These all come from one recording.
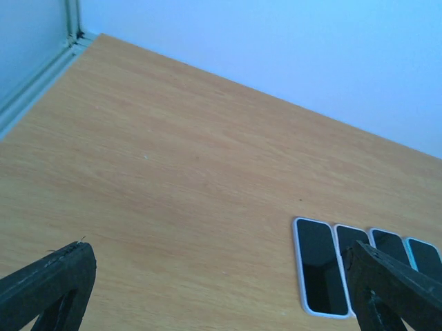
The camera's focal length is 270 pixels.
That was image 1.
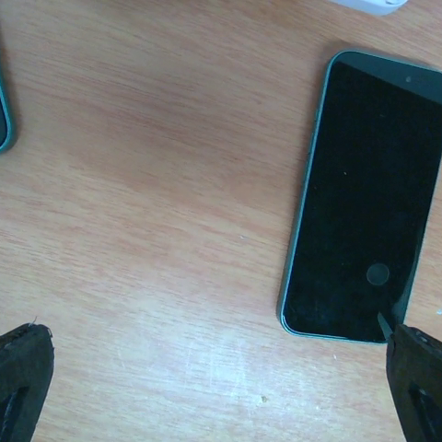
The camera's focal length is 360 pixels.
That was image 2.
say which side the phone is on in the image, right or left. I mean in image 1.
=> right
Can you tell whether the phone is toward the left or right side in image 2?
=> right
